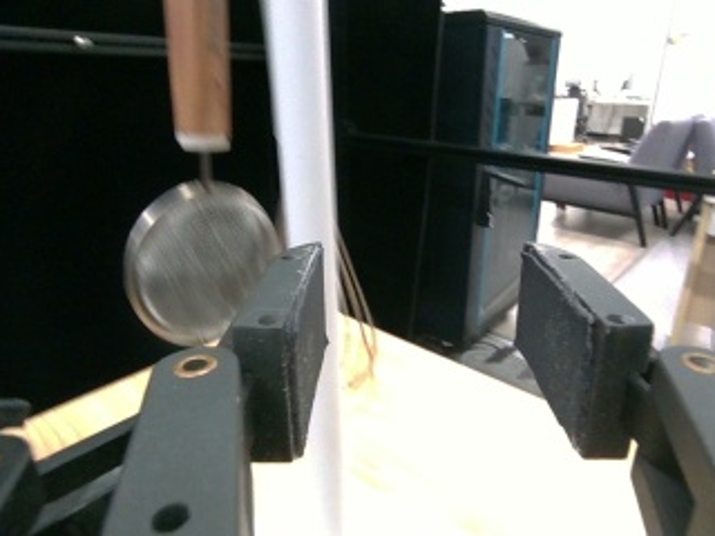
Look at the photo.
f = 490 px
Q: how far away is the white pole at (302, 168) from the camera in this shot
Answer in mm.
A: 181 mm
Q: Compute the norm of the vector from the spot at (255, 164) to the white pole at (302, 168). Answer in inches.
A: 49.5 in
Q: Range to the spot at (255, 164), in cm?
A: 138.3 cm
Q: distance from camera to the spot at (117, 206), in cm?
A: 117.1 cm
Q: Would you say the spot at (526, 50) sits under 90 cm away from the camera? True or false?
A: false
